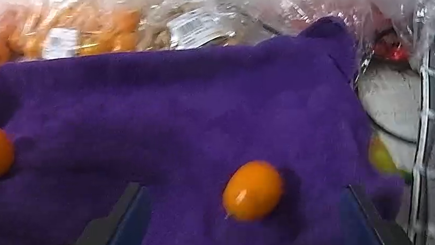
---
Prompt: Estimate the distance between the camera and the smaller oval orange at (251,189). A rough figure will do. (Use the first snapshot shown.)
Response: Around 7 inches

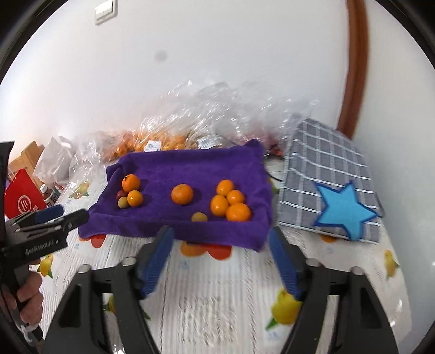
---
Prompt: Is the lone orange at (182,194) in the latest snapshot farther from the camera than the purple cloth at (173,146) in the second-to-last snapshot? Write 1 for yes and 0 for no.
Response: 1

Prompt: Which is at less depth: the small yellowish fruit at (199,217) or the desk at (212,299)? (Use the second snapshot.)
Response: The desk

